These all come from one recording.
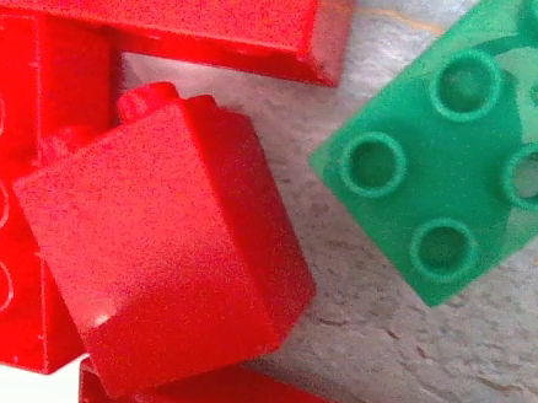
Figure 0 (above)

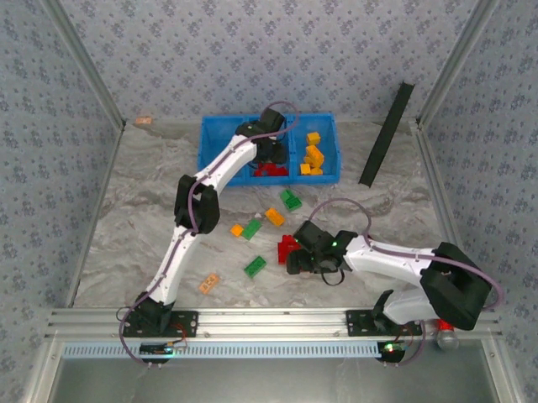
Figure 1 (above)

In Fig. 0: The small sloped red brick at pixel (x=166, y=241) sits 70 millimetres from the camera.
